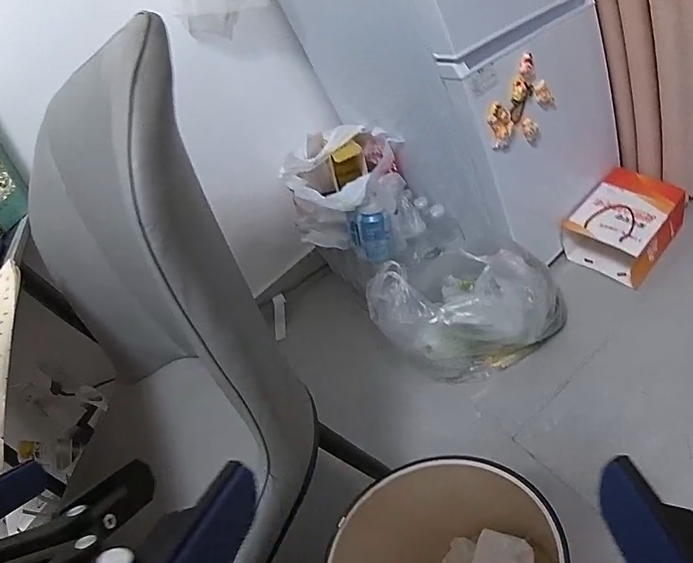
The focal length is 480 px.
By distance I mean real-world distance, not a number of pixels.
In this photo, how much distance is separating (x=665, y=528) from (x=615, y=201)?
1.104 metres

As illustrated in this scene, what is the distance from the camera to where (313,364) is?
3.948 ft

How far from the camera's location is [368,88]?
99.2 cm

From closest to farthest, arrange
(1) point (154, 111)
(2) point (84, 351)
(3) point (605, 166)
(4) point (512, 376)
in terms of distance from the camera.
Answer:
(1) point (154, 111) < (4) point (512, 376) < (3) point (605, 166) < (2) point (84, 351)

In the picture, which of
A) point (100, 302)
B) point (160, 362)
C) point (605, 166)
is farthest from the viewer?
point (605, 166)

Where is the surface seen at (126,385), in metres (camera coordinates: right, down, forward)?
(-0.391, 0.168, 0.758)

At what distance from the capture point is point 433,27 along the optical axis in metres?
0.695

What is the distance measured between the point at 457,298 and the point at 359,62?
1.773ft

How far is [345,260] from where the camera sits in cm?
120.9

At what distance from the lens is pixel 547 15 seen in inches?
30.01

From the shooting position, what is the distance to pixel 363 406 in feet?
3.441

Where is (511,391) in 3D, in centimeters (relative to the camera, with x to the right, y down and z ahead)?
(33.4, 22.2, 90.6)

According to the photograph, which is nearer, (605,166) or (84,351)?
(605,166)

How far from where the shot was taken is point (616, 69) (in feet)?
2.932

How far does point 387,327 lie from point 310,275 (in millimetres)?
540

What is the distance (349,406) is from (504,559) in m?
0.597

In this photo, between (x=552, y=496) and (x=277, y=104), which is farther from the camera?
(x=277, y=104)

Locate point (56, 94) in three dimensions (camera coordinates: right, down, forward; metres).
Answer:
(-0.456, -0.293, 0.593)

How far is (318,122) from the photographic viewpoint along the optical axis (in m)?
1.255

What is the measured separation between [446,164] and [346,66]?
32.1 cm

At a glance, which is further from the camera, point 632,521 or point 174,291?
point 174,291

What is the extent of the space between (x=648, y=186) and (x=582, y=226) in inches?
8.68

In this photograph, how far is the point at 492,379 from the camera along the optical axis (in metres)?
0.946
